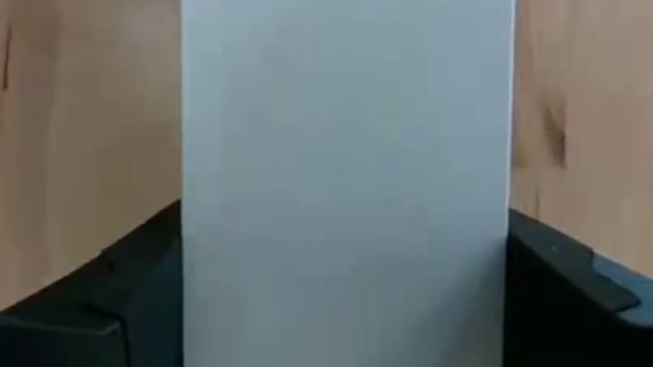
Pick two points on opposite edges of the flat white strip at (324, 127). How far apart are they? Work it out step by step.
Actual size ≈ 4.9 cm
Edges: (182, 127), (510, 127)
Apparent size = 510 - 182 = 328 px
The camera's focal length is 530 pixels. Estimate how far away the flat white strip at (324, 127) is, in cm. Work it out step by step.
Distance = focal length × actual size / apparent size = 530 × 4.9 / 328 = 7.9 cm
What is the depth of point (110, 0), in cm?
12.3
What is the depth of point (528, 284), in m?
0.075
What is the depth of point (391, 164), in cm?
7.9
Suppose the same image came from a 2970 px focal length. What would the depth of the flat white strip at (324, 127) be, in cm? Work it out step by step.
Distance = focal length × actual size / apparent size = 2970 × 4.9 / 328 = 44.4 cm
